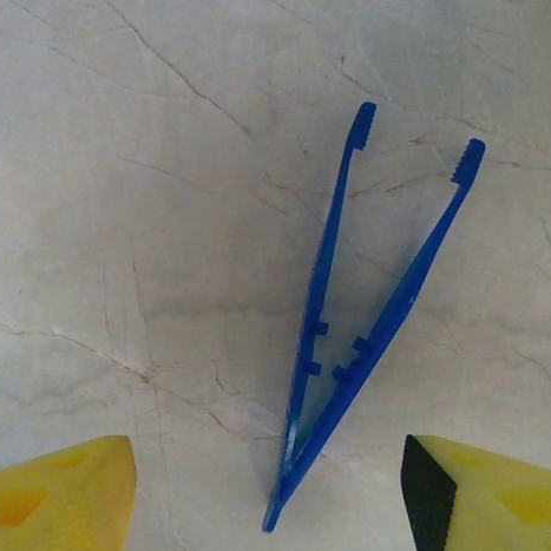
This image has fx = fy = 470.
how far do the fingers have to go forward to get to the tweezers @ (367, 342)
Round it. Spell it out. three centimetres
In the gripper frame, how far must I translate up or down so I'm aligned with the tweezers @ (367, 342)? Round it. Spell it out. one centimetre up
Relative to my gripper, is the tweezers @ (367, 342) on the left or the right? right
